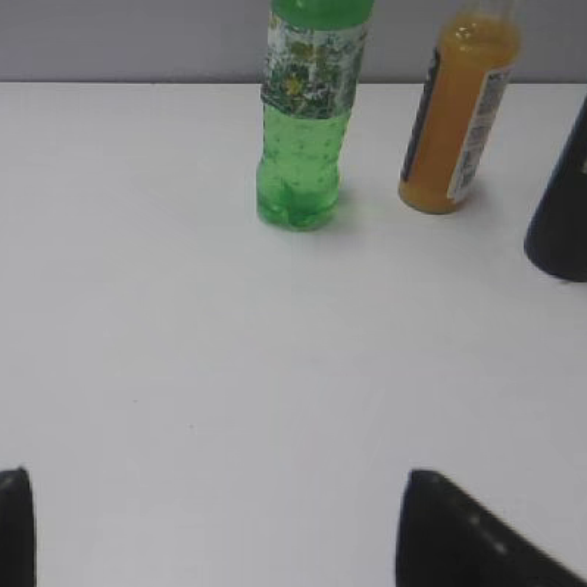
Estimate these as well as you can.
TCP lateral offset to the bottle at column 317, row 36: 2.5 in to the right
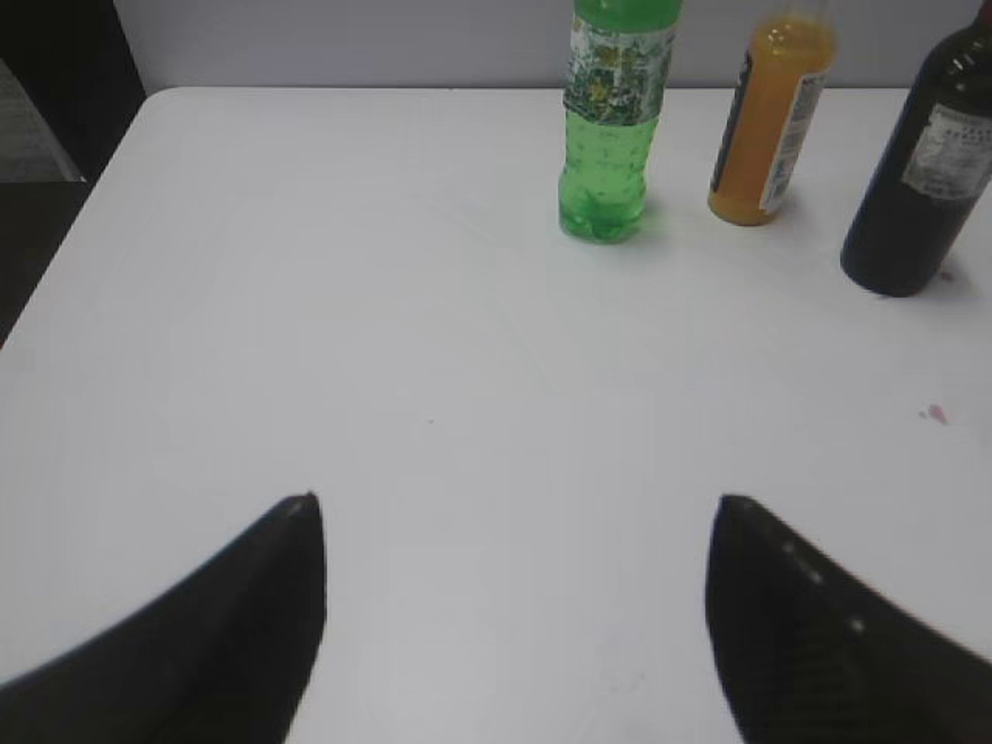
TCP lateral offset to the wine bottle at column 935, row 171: 9.3 in to the right
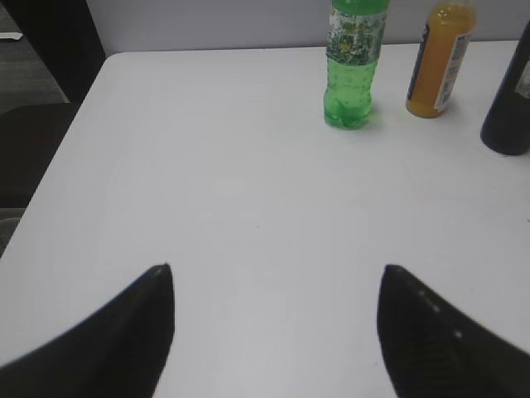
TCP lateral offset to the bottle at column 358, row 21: 3.6 in to the right
